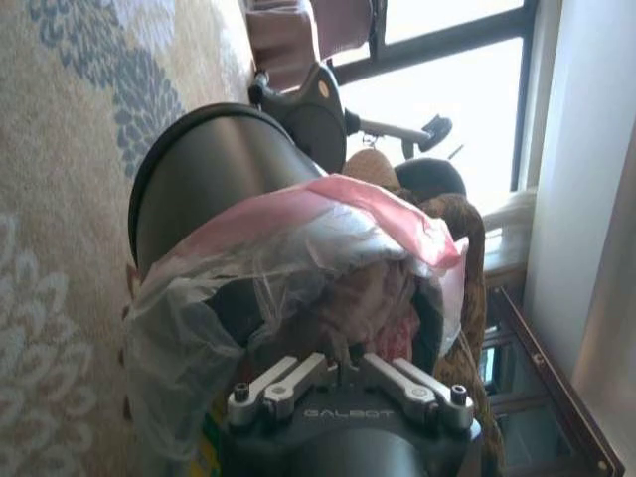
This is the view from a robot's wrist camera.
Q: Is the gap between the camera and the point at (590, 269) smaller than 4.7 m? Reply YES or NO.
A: YES
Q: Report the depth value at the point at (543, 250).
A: About 3.03 m
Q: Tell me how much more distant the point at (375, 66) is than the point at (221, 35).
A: About 1.40 m
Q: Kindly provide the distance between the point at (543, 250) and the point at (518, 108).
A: About 1.04 m
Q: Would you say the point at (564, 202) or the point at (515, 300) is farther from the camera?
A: The point at (515, 300)
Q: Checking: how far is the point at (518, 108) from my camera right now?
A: About 3.08 m
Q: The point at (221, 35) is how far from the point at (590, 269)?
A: About 2.78 m
